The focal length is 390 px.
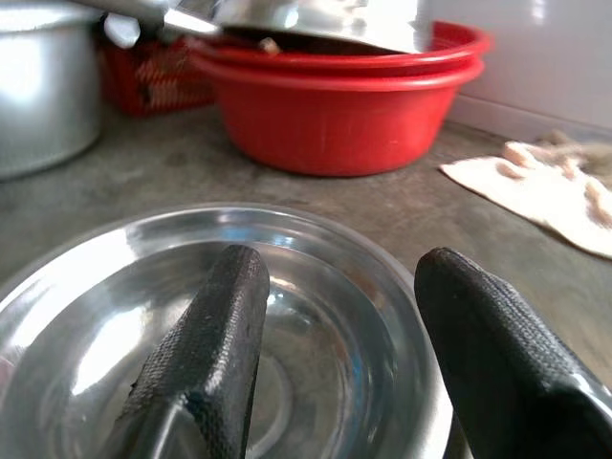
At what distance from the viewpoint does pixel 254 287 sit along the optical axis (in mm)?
83

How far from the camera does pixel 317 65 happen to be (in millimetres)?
266

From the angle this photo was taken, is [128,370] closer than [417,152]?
Yes

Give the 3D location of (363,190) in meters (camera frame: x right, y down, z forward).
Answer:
(0.049, -0.029, 0.328)

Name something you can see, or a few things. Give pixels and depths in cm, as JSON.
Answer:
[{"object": "top dish", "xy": [316, 363], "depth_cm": 17.5}]

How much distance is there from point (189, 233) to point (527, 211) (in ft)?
0.851

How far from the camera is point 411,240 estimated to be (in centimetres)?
27.1

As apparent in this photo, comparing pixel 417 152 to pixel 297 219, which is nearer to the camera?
pixel 297 219

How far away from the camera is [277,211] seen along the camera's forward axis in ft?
0.647

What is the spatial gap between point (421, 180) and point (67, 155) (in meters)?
0.321

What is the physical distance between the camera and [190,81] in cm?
48.7

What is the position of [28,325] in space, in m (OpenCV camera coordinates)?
(-0.101, 0.037, 0.142)

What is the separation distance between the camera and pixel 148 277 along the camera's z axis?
186mm

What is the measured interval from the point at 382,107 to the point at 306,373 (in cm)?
20.2

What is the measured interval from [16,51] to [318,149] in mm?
230

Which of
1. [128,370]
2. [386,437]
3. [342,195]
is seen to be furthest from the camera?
[342,195]

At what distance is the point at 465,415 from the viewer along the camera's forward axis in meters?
0.077

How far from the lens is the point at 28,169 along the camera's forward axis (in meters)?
0.330
